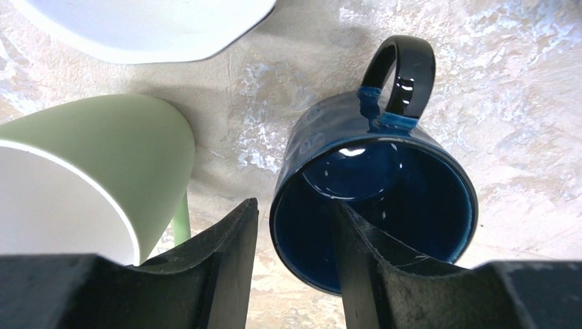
The mug at 364,160 sits on which side of the fingers, left or right?
right
Along the gripper's pointing direction, would the mug at 364,160 lie beyond a 2.6 cm advance?
yes
